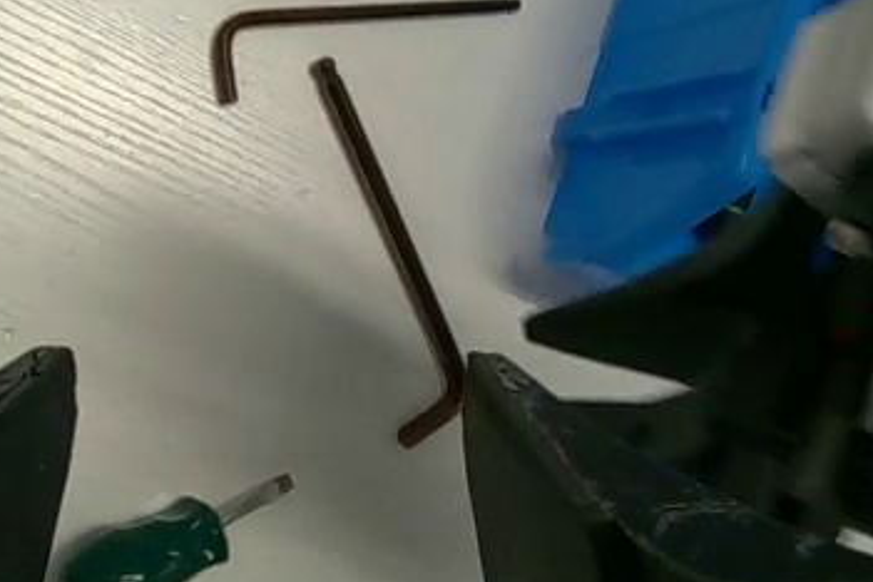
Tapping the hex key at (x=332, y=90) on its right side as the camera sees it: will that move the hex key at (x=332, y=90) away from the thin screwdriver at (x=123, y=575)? no
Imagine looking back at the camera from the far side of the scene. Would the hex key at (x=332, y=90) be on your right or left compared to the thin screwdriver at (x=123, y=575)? left
